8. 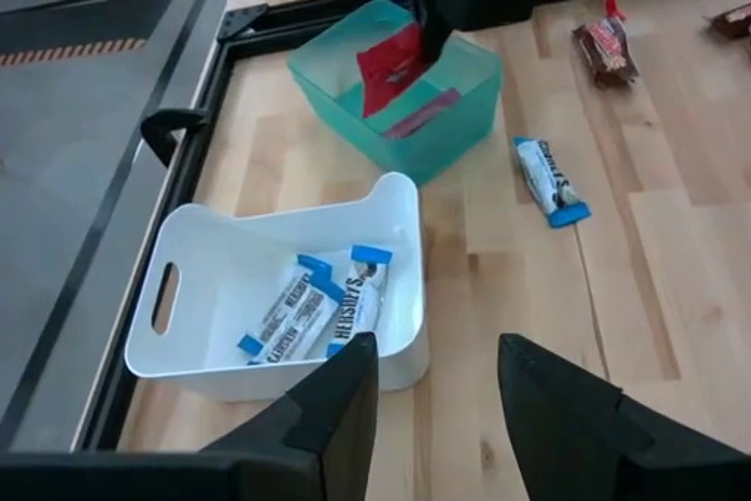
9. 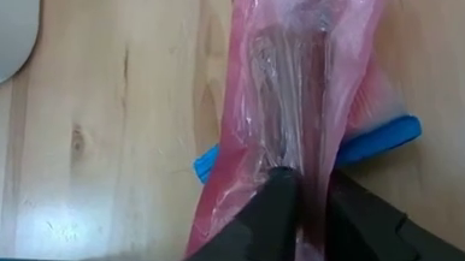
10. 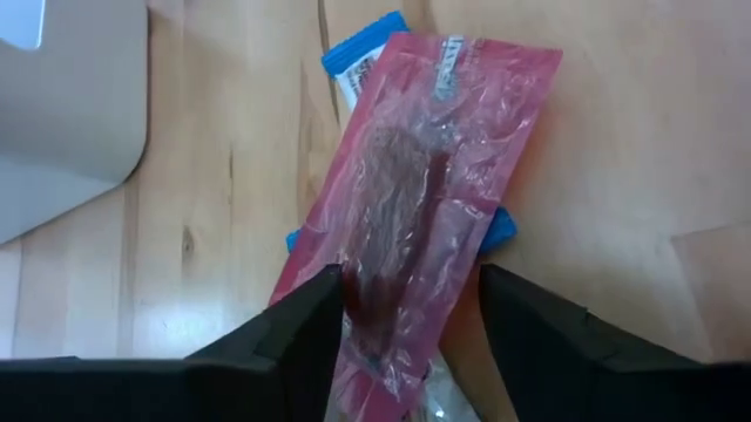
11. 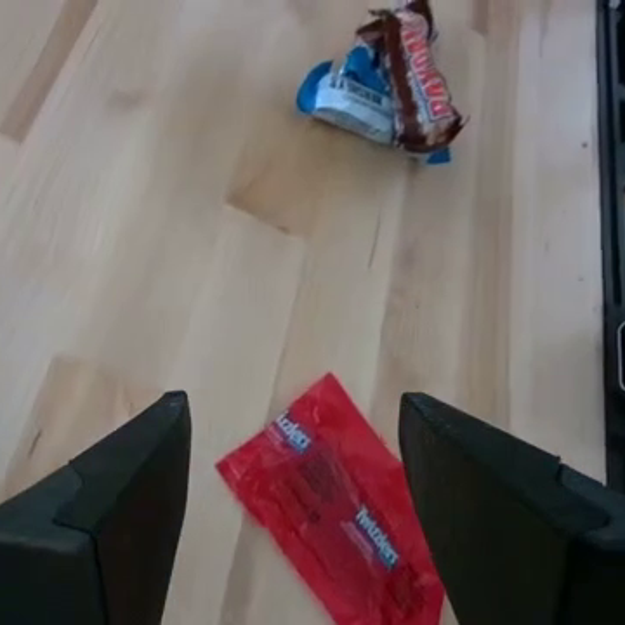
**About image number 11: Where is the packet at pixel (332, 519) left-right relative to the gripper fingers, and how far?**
Right 2.3 centimetres

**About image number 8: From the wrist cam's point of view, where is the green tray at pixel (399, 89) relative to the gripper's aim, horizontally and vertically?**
Left 0.8 centimetres / up 6.2 centimetres

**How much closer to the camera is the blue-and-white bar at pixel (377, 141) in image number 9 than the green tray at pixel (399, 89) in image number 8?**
32.6 centimetres

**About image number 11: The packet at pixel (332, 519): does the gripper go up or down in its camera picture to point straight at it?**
Down

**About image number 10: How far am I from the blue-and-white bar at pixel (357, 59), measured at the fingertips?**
8.2 centimetres

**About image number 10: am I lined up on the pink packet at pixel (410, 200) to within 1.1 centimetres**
Nope

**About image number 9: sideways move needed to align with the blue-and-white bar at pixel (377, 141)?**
Right 1.8 centimetres

